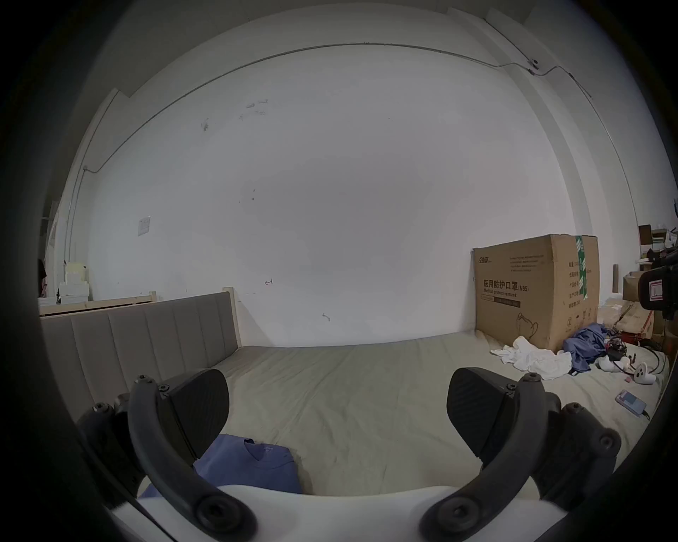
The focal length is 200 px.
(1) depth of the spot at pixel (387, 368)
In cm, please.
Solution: 74.5 cm
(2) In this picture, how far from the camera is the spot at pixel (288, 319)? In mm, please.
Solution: 1137 mm
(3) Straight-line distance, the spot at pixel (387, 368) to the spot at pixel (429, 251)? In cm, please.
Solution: 69.0 cm
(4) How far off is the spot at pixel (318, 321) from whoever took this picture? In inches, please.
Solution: 44.2 in
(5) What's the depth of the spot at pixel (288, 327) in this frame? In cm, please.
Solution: 113.6 cm
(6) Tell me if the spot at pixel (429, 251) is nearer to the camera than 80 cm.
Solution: No
